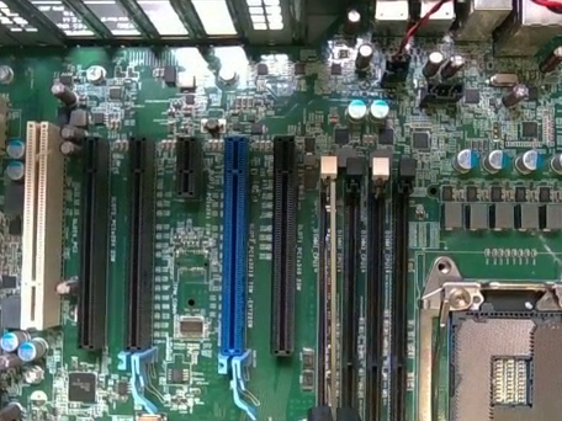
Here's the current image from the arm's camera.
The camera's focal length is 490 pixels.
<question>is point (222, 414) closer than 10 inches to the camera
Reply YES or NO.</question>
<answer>YES</answer>
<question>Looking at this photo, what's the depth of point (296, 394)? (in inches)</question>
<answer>8</answer>
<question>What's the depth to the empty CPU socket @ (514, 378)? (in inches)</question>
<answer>8</answer>
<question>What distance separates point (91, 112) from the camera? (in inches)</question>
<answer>9</answer>
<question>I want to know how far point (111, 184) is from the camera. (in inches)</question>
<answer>8</answer>
